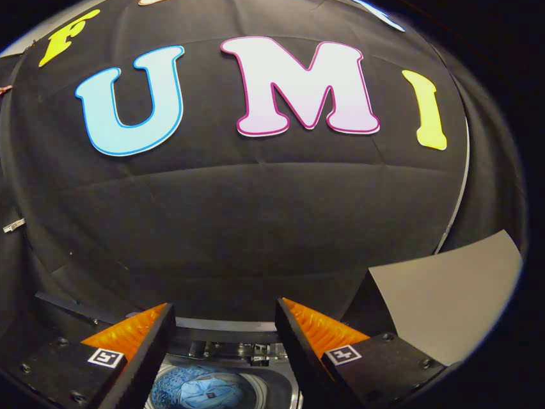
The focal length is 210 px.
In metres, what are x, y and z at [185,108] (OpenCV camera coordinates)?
(-0.182, -0.258, 0.402)

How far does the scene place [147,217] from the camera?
490mm

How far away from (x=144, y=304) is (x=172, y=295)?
0.600ft

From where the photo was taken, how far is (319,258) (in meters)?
0.587

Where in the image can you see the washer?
[222,357]

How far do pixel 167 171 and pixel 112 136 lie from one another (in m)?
0.194

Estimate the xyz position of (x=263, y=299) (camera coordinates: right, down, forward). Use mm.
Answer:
(-18, 367, 642)

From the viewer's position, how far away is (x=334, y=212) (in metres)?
0.536

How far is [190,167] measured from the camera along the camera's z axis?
1.499ft

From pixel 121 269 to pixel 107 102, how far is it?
624 millimetres

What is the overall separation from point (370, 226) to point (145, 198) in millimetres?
624

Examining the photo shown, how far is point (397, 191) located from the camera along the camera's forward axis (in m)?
0.530

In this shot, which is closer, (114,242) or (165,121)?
(165,121)

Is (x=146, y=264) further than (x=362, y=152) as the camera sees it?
Yes

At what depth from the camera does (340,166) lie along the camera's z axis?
492 millimetres

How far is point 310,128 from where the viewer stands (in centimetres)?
45.3

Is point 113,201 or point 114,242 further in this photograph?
point 114,242

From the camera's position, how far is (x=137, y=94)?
36.4 cm
